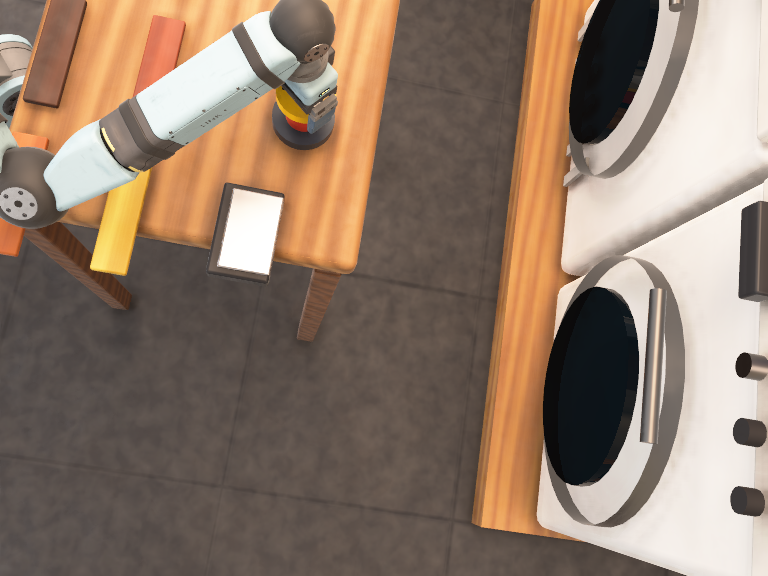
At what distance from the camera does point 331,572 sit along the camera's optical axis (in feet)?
5.873

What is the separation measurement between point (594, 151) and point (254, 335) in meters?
1.003

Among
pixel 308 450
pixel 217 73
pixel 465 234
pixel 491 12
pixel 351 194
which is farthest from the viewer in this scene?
pixel 491 12

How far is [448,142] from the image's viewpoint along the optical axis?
6.815ft

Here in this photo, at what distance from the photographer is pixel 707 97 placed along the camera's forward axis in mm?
1330

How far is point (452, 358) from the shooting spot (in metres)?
1.949

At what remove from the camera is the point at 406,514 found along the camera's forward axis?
184.7 centimetres

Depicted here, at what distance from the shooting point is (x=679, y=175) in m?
1.381

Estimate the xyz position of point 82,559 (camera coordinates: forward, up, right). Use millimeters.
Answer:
(1710, -650, -722)

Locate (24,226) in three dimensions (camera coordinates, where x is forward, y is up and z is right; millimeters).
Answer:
(892, 77, -449)

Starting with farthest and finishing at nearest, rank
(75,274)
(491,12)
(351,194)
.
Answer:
(491,12), (75,274), (351,194)

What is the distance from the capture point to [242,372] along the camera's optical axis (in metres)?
1.856

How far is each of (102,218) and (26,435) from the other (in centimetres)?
97.5

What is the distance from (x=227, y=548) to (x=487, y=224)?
43.57 inches

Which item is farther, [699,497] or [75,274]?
[75,274]

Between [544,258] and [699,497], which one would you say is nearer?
[699,497]

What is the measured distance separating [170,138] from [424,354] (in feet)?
3.932

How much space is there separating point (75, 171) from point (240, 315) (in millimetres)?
1044

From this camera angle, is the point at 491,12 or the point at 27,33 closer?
the point at 27,33

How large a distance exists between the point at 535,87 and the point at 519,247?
48.3 cm

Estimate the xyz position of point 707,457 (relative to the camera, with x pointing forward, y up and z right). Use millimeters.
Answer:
(1132, -269, 513)

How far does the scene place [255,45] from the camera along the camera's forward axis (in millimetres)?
816

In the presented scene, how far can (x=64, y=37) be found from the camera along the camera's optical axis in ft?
3.514
